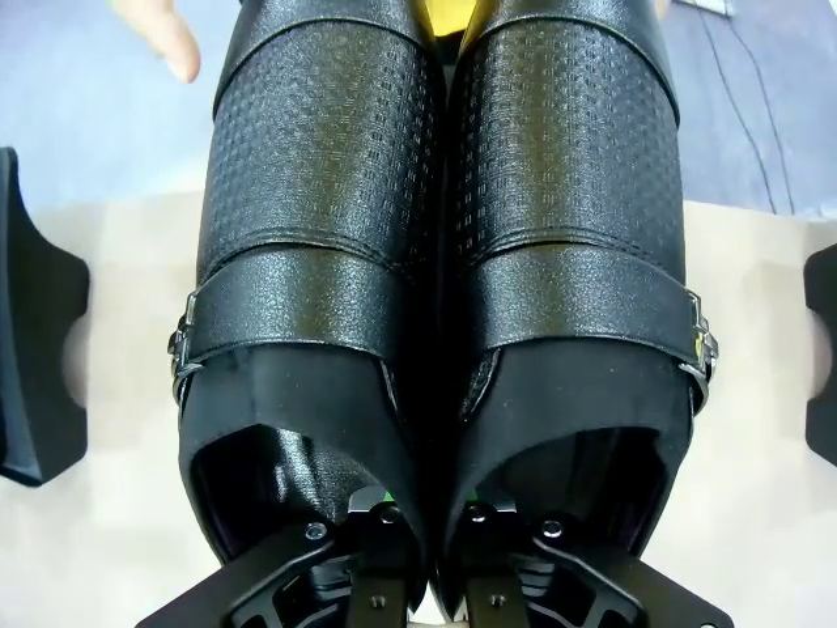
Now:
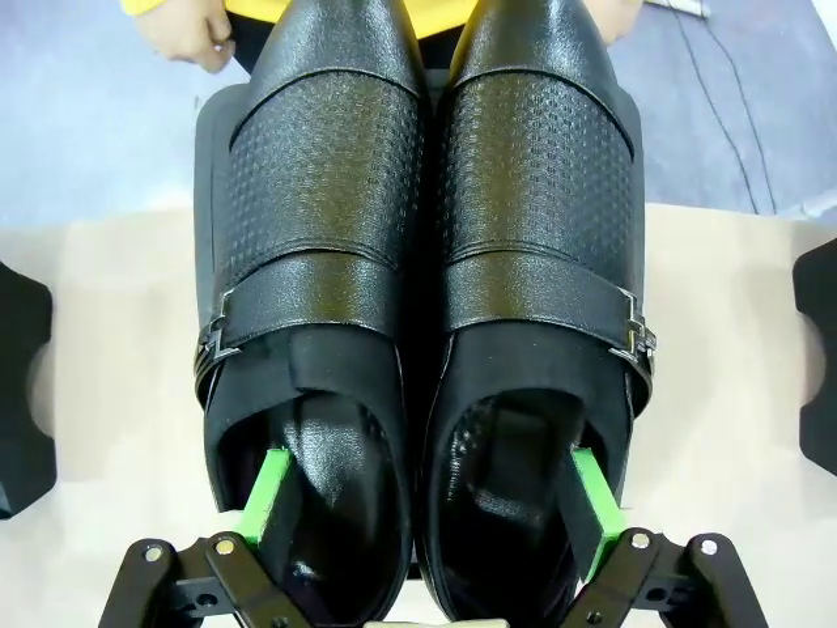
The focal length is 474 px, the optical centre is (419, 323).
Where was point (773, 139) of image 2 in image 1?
[793, 139]
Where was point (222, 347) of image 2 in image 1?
moved
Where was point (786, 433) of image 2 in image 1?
[793, 427]
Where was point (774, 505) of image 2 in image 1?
[779, 495]
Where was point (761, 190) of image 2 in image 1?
[780, 190]
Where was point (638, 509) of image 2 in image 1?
hidden
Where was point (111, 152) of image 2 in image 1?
[136, 132]
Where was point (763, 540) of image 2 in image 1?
[767, 529]
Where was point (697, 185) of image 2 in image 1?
[717, 182]
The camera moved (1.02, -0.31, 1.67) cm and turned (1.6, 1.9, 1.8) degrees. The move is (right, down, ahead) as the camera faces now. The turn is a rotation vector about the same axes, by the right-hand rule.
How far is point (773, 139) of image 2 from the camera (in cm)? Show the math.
Same point in image 1: (793, 139)
Lens distortion: too large to triangulate
Depth ≈ 108.8 cm
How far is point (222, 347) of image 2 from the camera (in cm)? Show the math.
Same point in image 1: it moved, so can't triangulate
Depth ≈ 11.8 cm
